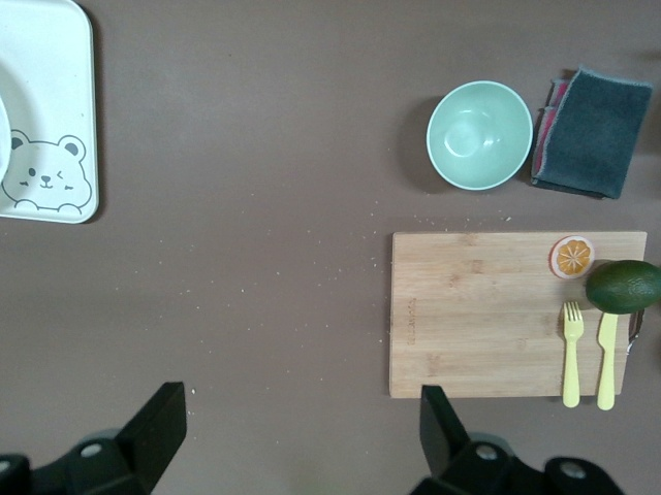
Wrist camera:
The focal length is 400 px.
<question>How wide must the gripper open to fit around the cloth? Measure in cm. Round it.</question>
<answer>about 12 centimetres</answer>
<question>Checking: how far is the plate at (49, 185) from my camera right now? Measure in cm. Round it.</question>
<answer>about 51 centimetres</answer>
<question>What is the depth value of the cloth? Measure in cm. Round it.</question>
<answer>about 48 centimetres</answer>
